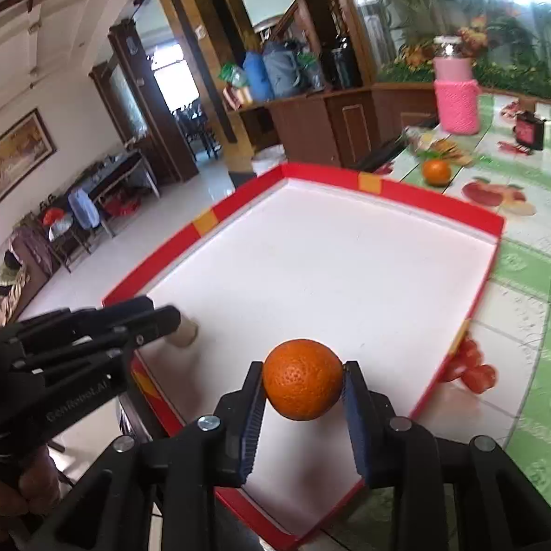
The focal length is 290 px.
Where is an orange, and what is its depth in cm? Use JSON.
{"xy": [301, 375], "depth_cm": 10.3}
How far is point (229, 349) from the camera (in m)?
0.192
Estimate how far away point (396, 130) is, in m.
1.212
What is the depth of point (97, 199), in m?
2.502
